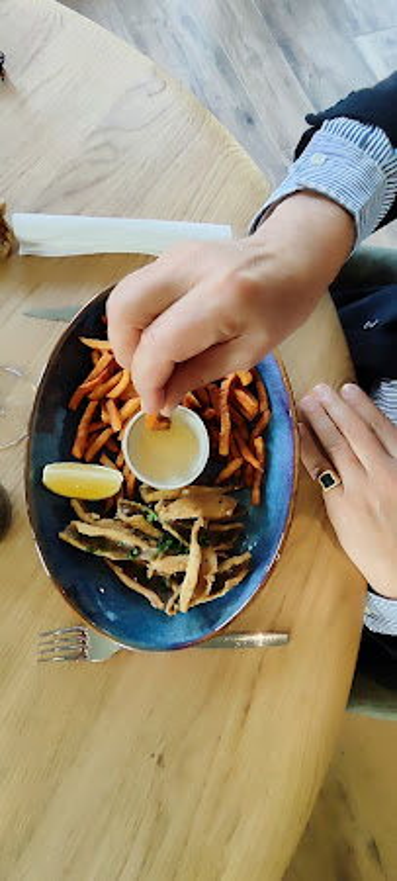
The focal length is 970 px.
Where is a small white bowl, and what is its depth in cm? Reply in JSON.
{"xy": [196, 463], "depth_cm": 77.8}
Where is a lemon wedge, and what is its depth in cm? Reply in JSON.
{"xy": [83, 480], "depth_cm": 74.2}
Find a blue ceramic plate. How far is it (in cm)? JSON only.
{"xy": [92, 570], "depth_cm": 74.6}
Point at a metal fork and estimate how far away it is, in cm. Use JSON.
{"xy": [106, 647], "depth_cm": 71.8}
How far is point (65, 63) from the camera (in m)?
0.897
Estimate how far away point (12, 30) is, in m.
0.902
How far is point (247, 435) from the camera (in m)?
0.785
